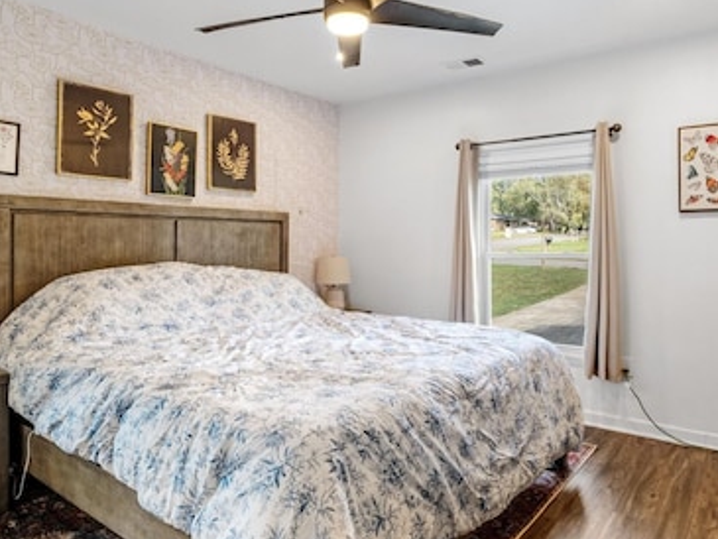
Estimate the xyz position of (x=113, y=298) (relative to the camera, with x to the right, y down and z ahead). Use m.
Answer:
(-1.29, 0.14, 2.96)

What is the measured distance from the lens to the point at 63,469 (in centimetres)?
239

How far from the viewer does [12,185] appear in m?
2.99

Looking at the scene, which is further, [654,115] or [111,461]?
[654,115]

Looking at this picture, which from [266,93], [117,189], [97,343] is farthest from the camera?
[266,93]

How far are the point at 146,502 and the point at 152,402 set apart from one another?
0.31 metres

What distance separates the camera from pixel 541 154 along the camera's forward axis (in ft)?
13.0

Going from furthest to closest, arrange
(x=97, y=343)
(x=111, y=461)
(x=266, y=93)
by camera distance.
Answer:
(x=266, y=93) > (x=97, y=343) > (x=111, y=461)

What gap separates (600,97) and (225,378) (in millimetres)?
3021

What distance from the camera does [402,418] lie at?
1.88m

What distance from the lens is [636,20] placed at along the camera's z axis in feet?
10.2

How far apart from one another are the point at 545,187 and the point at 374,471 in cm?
298

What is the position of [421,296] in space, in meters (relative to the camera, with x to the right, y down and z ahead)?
(0.51, 0.21, 4.63)

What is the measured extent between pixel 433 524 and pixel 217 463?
0.75 metres

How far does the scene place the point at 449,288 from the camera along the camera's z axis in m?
4.44

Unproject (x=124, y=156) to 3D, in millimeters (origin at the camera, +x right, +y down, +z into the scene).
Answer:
(-1460, -710, 3472)

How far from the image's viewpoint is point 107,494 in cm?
215

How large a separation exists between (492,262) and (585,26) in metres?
1.83

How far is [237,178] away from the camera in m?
4.16

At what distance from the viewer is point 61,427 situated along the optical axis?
2.25 metres

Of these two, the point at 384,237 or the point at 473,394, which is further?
the point at 384,237

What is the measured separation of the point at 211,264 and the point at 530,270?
7.63ft

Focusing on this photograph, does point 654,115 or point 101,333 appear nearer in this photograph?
point 101,333
